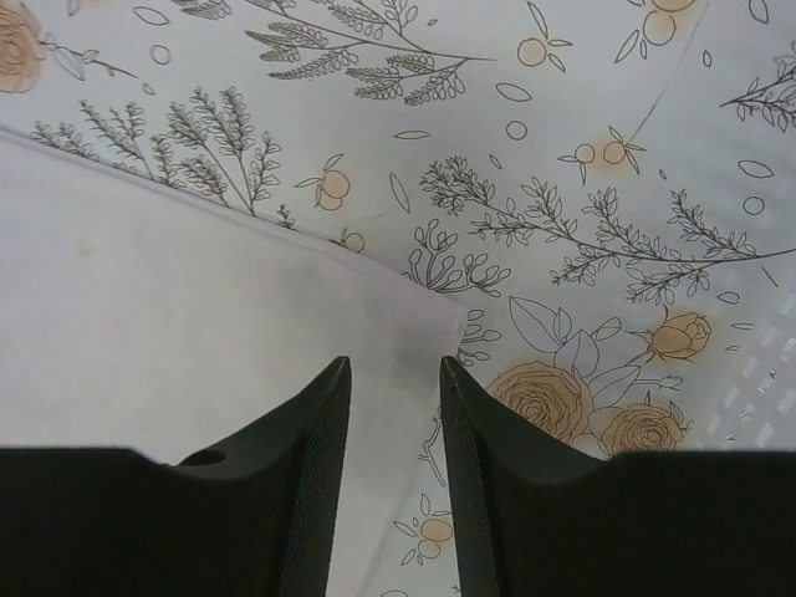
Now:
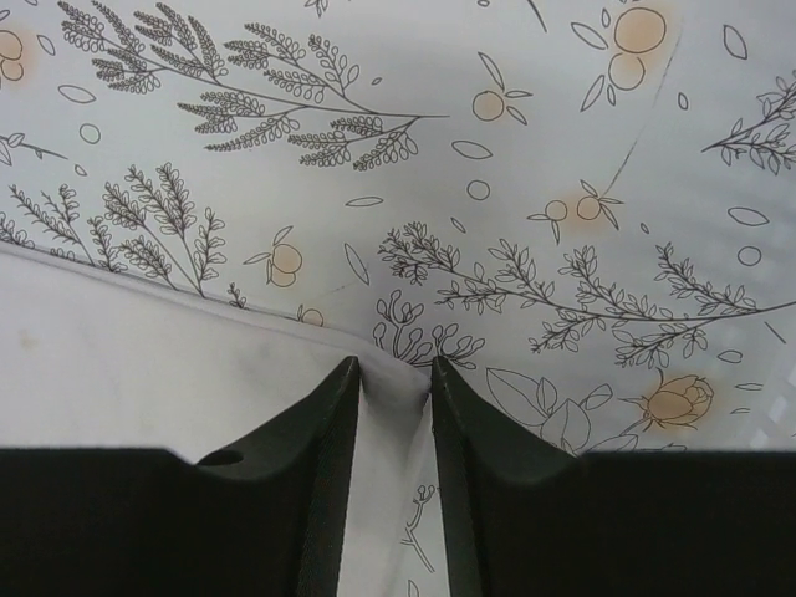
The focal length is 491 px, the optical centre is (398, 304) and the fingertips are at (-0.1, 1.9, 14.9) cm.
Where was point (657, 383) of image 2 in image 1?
[661, 319]
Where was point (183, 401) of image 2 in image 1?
[227, 314]
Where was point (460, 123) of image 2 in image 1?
[505, 67]
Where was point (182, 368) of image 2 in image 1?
[228, 283]
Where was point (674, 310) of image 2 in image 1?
[683, 252]
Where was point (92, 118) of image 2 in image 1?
[164, 40]
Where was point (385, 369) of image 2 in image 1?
[414, 303]
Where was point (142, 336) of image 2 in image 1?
[193, 250]
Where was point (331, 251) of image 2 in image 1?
[377, 180]
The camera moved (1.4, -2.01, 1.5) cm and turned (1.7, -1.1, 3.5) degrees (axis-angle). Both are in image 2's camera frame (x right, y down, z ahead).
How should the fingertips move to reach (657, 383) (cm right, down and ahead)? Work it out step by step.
Same point in image 1: (661, 319)
Lens distortion: small
Without the rotation = (661, 319) rotated by (-1.7, 1.1, -3.5) degrees = (674, 317)
Disparity in y = 317 - 383 = -66 px
Pixels from centre = 317 - 304 = 13 px
Depth = (focal length · move down - pixels from centre · move ahead) / disparity = (491 · (-2.01) - 13 · 1.5) / (-66) = (-986.91 - 19.5) / (-66) = -1006.41 / (-66) = 15.2 cm
Right of the camera = (x - centre x) · depth / focal length = (657 - 398) · 15.2 / 491 = 8.0 cm
Down from the camera = (y - centre y) · depth / focal length = (383 - 304) · 15.2 / 491 = 2.4 cm
Offset = (right, down, depth) - fingertips = (8.0, 2.4, 15.2) - (-0.1, 1.9, 14.9) = (8.1, 0.5, 0.3) cm
Would closing now pinch that exact spot? no
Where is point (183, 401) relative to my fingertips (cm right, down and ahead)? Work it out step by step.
Same point in image 1: (227, 314)
Lens distortion: small
Without the rotation = (227, 314) rotated by (-1.7, 1.1, -3.5) degrees = (239, 339)
Disparity in y = 339 - 401 = -62 px
Pixels from centre = 339 - 304 = 35 px
Depth = (focal length · move down - pixels from centre · move ahead) / disparity = (491 · (-2.01) - 35 · 1.5) / (-62) = (-986.91 - 52.5) / (-62) = -1039.41 / (-62) = 16.8 cm
Right of the camera = (x - centre x) · depth / focal length = (183 - 398) · 16.8 / 491 = -7.4 cm
Down from the camera = (y - centre y) · depth / focal length = (401 - 304) · 16.8 / 491 = 3.3 cm
Offset = (right, down, depth) - fingertips = (-7.4, 3.3, 16.8) - (-0.1, 1.9, 14.9) = (-7.3, 1.4, 1.9) cm
Would closing now pinch that exact spot? no
